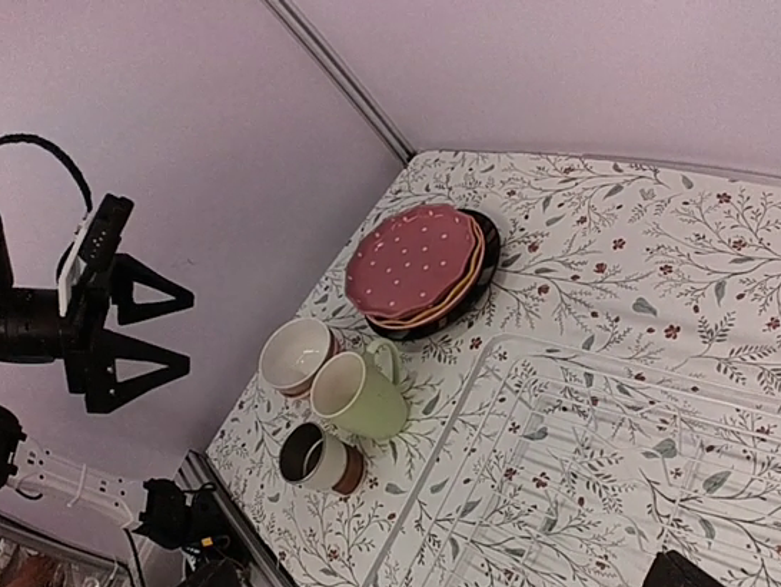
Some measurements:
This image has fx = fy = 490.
Comparing the small white cup at pixel x=298, y=350 with the pale green cup at pixel x=368, y=397, the object at greater depth is the small white cup.
From the image, the width of the pale green cup at pixel x=368, y=397 is estimated at 3.9 inches.
Between the dish rack and the maroon dotted plate, the one that lies farther from the camera is the maroon dotted plate.
Measured in 3D, the distance from the dish rack at pixel x=581, y=464 to the pale green cup at pixel x=368, y=397 is 9.2 inches.
